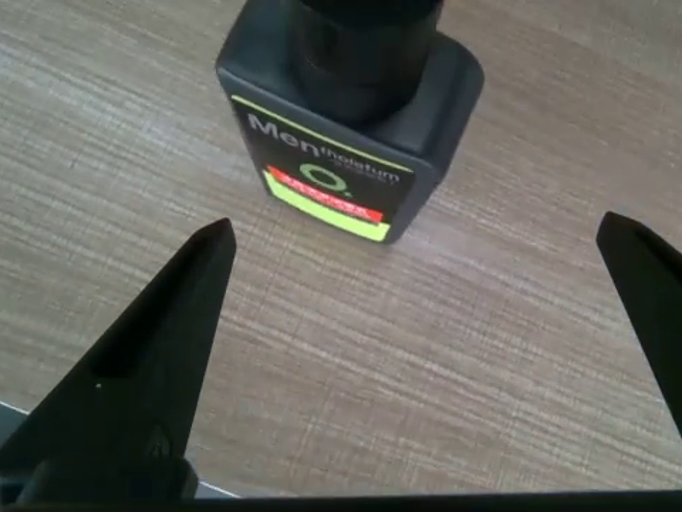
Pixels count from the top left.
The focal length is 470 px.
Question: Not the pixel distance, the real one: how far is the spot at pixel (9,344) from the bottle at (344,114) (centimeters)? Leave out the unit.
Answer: 17.1

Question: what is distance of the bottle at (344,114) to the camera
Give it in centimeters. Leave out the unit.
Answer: 11.6

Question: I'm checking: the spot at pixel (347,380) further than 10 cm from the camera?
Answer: yep

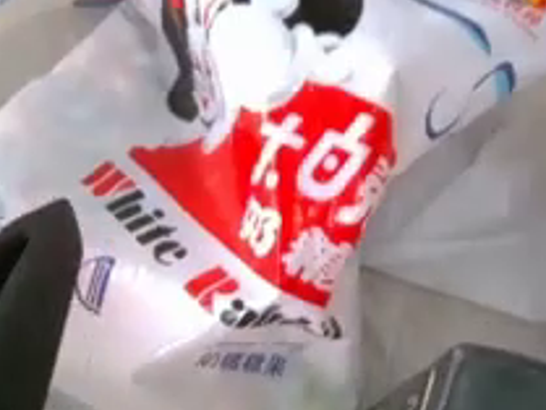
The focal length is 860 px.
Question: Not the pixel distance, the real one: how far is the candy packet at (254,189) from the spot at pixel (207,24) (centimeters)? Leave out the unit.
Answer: 4.0

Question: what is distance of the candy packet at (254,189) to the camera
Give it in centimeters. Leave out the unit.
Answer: 17.3

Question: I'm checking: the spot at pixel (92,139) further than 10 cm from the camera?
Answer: yep

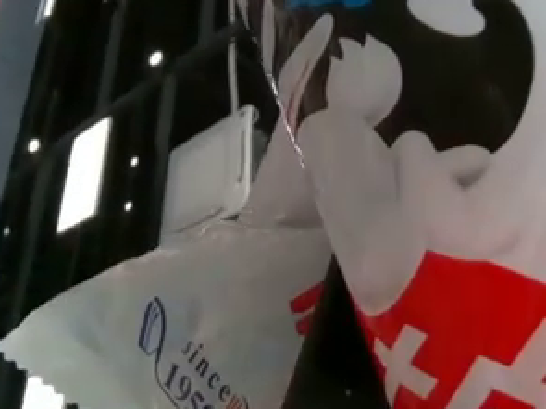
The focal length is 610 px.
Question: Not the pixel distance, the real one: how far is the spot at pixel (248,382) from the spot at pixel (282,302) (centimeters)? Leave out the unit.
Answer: 1.6

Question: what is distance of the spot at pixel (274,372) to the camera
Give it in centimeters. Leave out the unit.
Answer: 11.2

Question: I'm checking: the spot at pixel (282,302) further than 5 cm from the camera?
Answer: yep

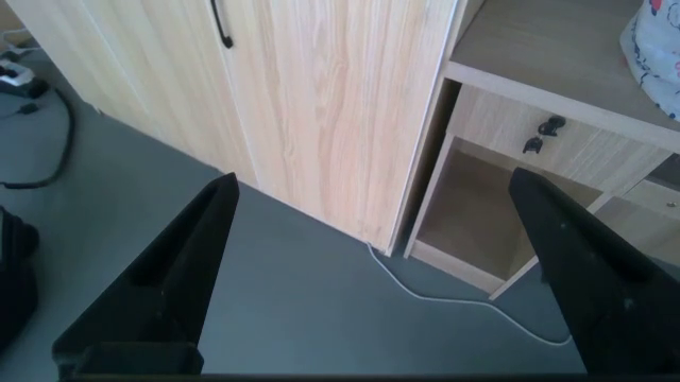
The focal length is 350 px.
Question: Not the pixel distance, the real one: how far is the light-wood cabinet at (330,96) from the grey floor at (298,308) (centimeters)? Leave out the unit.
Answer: 61.5

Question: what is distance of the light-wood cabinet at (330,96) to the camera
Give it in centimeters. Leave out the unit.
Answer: 67.2

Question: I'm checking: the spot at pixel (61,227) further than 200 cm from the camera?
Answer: nope

